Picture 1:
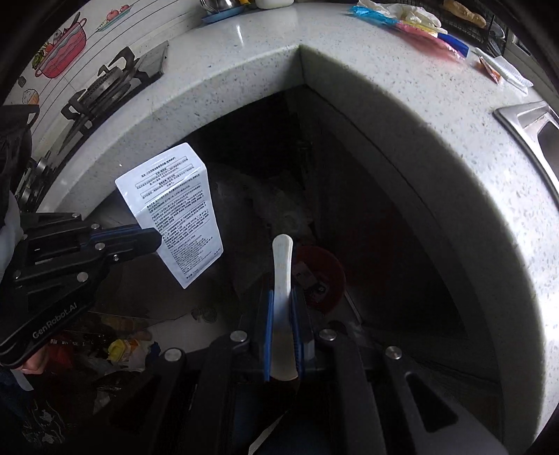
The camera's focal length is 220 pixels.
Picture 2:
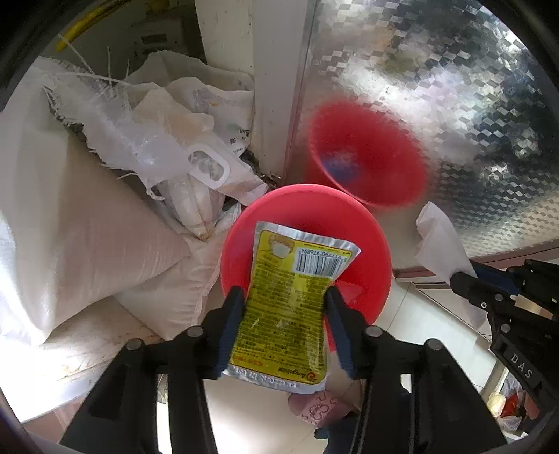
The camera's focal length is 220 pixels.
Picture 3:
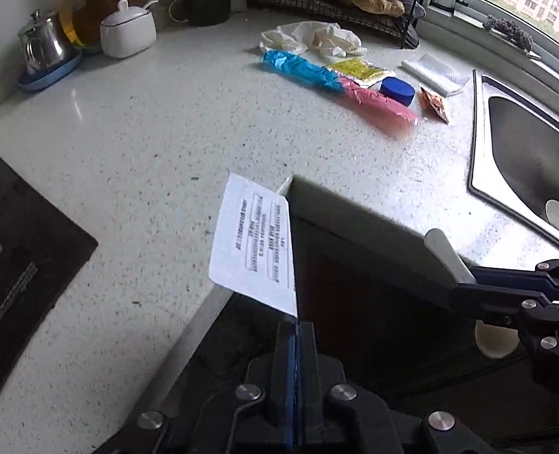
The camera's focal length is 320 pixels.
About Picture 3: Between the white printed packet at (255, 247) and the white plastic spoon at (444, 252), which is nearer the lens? the white printed packet
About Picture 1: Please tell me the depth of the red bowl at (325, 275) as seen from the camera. Close to 0.718 meters.
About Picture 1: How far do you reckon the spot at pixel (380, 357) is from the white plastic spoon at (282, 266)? ~0.069 meters
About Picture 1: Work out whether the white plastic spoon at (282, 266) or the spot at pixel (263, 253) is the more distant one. The spot at pixel (263, 253) is further away.
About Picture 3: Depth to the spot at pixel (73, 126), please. Estimated at 0.291 meters.
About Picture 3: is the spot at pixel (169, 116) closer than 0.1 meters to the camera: no
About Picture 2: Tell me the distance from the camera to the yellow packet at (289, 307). Its depth is about 0.111 meters.
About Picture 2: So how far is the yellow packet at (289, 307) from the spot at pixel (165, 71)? They're about 0.244 meters apart.
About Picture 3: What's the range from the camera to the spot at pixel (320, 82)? About 0.333 meters from the camera.
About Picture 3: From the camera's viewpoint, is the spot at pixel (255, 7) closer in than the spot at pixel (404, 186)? no
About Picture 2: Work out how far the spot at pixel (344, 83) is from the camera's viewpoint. It's about 0.128 meters away.
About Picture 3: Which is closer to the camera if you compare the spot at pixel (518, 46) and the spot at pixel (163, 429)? The spot at pixel (163, 429) sits closer.
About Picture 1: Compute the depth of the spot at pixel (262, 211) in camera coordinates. 0.587 meters or so.
